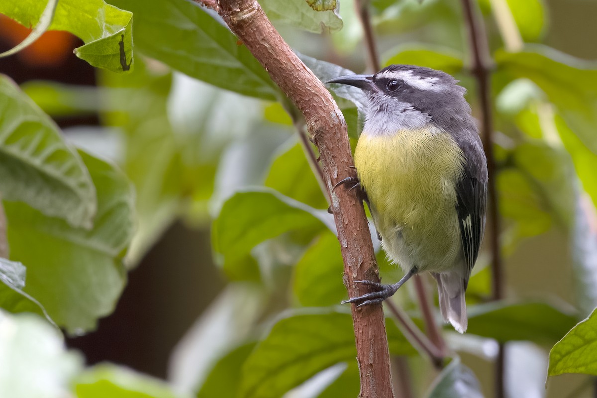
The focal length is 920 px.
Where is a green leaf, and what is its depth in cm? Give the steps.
Position in the image: (75, 252)
Edges: (54, 319), (106, 163)
Size in the image = √((106 − 54)² + (319 − 163)²) = 164 px
Real size ≈ 5.5 cm
Distance from the camera = focal length × real size ÷ size in the image = 920 × 5.5 ÷ 164 = 30.9 cm
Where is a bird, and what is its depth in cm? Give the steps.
Position in the image: (422, 179)
Edges: (400, 64), (455, 329)
Size in the image = √((455 − 400)² + (329 − 64)²) = 271 px
Real size ≈ 9.7 cm
Distance from the camera = focal length × real size ÷ size in the image = 920 × 9.7 ÷ 271 = 32.9 cm
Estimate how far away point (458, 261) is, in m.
0.353
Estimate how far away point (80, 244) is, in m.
0.310
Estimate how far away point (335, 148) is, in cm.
24.5
